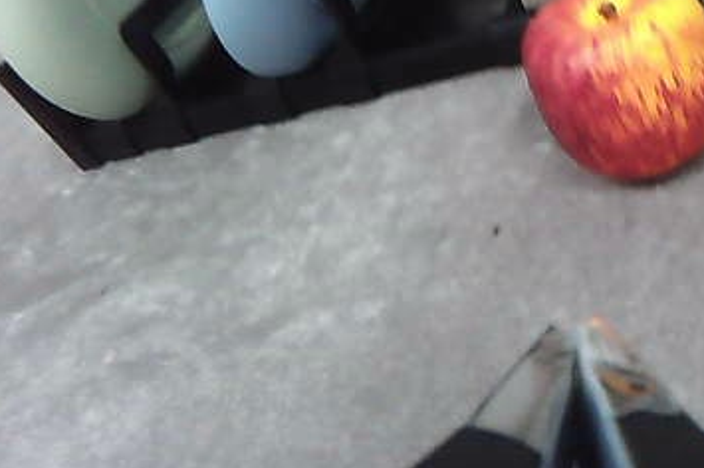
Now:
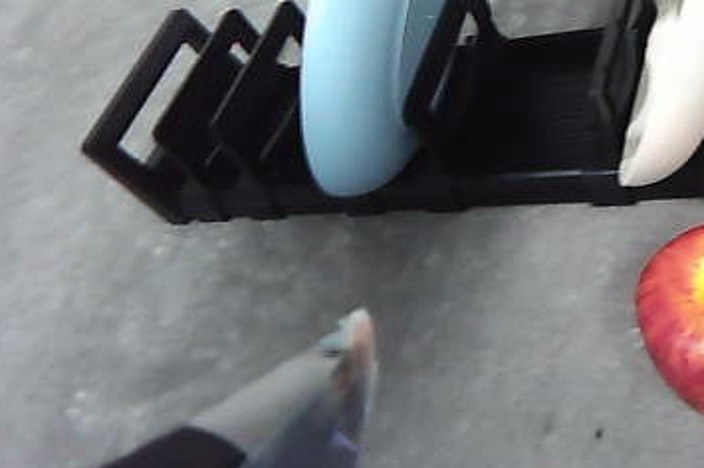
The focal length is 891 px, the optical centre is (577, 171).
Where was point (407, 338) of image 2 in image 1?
[307, 201]
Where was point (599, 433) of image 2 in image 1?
[497, 230]
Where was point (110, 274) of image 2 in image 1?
[13, 219]
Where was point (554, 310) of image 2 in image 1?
[459, 150]
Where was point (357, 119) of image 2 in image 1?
out of view
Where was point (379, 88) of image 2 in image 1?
out of view
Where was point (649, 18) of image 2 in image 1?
out of view
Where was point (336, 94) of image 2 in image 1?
out of view
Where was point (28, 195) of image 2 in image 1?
out of view
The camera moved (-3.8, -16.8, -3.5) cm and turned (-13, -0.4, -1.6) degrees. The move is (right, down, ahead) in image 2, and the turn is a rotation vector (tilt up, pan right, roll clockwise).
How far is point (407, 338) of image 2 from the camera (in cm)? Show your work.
Match in image 1: (307, 201)
Lens distortion: small
Without the rotation = (307, 201) rotated by (13, 0.4, 1.6) degrees = (311, -11)
Shift in y = -11 - 338 = -349 px
Pixels from centre = -11 - 171 = -182 px
Depth = (focal length * move down - pixels from centre * move ahead) / shift = (891 * (-16.8) - (-182) * (-3.5)) / (-349) = (-14968.8 - 637) / (-349) = -15605.8 / (-349) = 44.7 cm
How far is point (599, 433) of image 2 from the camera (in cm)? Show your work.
Match in image 1: (497, 230)
Lens distortion: small
Without the rotation = (497, 230) rotated by (13, 0.4, 1.6) degrees = (504, 24)
Shift in y = 24 - 433 = -409 px
Pixels from centre = 24 - 171 = -147 px
Depth = (focal length * move down - pixels from centre * move ahead) / shift = (891 * (-16.8) - (-147) * (-3.5)) / (-409) = (-14968.8 - 514.5) / (-409) = -15483.3 / (-409) = 37.9 cm
